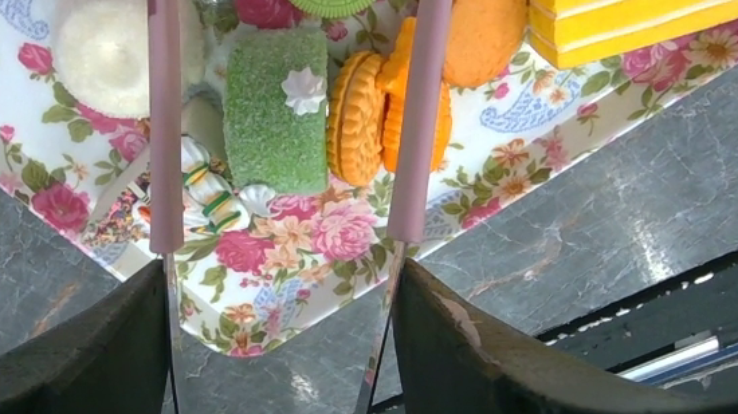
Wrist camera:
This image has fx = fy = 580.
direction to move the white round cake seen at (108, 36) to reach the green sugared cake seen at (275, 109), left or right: right
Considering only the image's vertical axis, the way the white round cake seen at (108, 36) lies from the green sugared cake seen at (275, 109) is up.
